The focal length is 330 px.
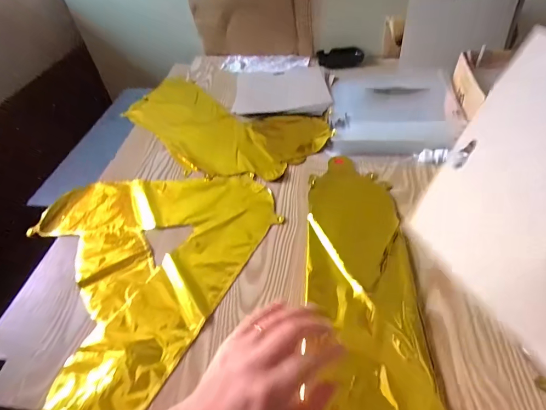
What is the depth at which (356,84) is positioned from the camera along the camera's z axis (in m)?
0.758

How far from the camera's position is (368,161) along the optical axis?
0.567m

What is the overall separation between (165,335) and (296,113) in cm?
48.7

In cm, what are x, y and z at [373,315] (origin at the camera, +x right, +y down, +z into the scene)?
(11.3, 12.4, 37.1)

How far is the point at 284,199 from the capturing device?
51.4 centimetres

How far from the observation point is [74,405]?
1.088 feet

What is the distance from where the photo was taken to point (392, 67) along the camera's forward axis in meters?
0.808

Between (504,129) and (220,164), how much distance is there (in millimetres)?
426

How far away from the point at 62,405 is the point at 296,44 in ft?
2.787

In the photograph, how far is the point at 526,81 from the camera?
0.244 m

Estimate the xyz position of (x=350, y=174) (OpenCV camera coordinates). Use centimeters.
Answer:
(12.6, -5.0, 54.2)

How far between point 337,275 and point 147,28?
1.280m

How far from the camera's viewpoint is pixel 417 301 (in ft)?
1.258

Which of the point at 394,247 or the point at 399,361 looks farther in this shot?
the point at 394,247

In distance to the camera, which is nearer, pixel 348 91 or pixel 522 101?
pixel 522 101

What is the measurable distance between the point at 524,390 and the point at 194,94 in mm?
757

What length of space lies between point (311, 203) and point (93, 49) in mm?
1045

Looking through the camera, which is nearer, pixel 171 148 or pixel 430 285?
pixel 430 285

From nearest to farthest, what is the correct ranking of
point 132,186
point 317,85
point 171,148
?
point 132,186 → point 171,148 → point 317,85

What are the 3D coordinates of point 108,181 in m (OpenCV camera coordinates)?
(-0.286, -0.040, 0.576)

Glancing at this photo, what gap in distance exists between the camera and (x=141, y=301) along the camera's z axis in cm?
41.0

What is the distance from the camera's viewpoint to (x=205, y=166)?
0.587m

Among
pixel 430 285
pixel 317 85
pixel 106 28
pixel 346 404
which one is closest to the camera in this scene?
pixel 346 404
